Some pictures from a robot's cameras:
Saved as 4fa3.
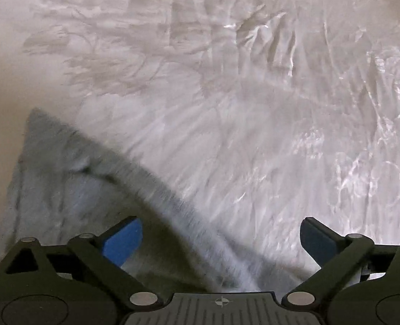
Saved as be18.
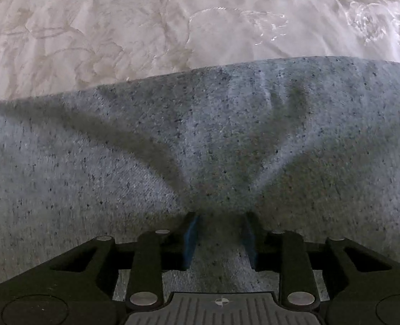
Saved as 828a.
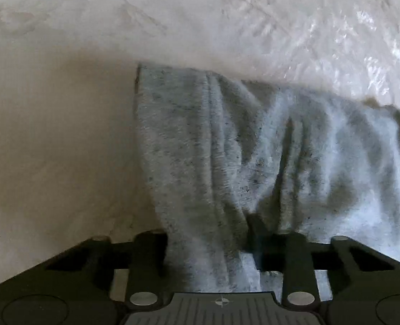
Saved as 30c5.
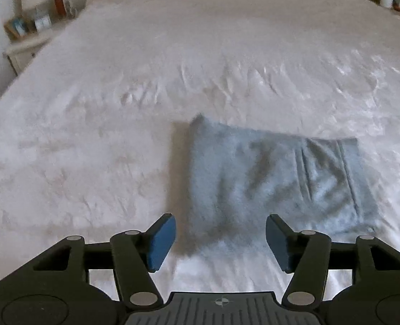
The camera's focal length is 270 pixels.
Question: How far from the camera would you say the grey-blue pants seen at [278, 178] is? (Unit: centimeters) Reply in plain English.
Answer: Somewhere near 34.8 centimeters.

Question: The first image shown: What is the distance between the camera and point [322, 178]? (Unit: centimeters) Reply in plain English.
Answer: The camera is 27.7 centimeters from point [322, 178].

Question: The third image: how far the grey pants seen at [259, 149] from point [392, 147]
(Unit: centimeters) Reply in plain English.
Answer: Best guess: 15.2 centimeters.

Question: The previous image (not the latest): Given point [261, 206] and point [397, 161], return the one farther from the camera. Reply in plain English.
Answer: Point [397, 161] is the more distant one.

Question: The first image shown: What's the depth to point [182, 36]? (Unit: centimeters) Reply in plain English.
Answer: I'd estimate 27.5 centimeters.

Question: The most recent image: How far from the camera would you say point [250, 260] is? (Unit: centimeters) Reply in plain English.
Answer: 28.5 centimeters.

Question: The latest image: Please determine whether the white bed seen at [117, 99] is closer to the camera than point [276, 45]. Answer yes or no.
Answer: yes

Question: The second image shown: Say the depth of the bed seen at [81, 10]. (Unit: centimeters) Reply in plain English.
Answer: Roughly 20.6 centimeters from the viewpoint.

